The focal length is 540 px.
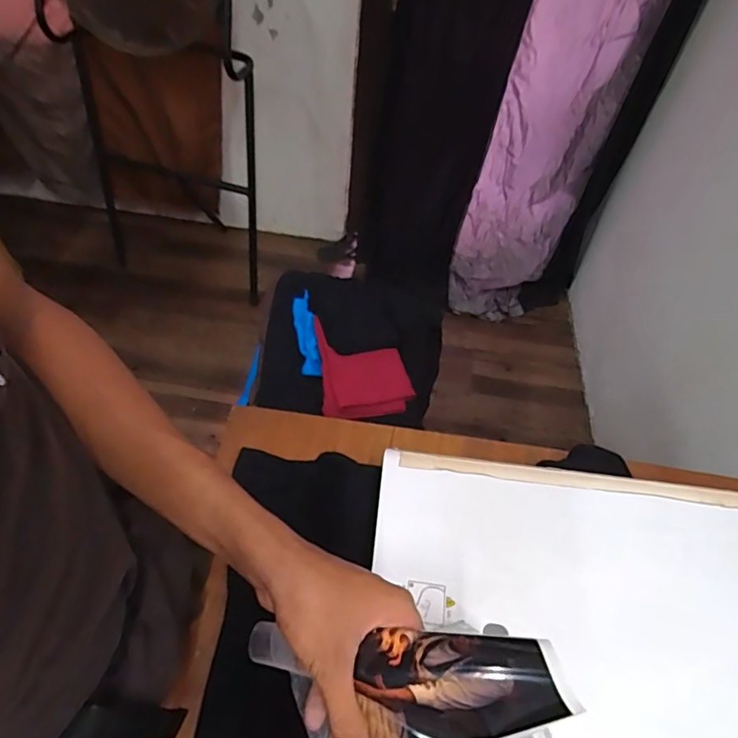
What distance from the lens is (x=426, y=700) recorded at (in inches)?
12.49

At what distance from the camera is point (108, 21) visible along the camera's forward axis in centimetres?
140.7

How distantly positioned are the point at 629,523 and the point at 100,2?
1650 millimetres

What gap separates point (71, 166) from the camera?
6.321ft

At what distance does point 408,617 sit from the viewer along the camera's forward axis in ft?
1.167

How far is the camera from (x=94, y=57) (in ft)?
5.053

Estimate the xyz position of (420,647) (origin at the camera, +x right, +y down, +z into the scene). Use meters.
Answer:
(0.031, 0.171, 0.329)

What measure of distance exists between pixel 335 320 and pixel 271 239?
45.10 inches

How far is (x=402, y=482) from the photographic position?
594 mm

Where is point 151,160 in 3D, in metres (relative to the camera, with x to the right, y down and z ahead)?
(-0.730, -0.696, 1.797)

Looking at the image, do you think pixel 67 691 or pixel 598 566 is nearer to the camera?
pixel 67 691

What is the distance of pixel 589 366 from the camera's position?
224.4 cm

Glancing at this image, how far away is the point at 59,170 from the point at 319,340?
1463mm

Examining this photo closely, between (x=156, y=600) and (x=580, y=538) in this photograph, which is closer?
(x=156, y=600)

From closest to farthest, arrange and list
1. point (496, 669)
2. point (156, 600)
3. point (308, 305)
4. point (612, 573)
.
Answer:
point (496, 669), point (156, 600), point (612, 573), point (308, 305)

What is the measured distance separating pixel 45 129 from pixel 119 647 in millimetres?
1989

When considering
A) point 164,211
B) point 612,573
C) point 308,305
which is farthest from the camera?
point 164,211

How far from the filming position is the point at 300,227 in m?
2.224

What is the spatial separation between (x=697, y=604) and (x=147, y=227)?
2.195 meters

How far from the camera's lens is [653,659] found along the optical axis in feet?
1.624

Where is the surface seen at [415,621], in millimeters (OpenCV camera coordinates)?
(30, 168, 357)

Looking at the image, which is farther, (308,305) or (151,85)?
(151,85)

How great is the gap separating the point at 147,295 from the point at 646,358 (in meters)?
1.892
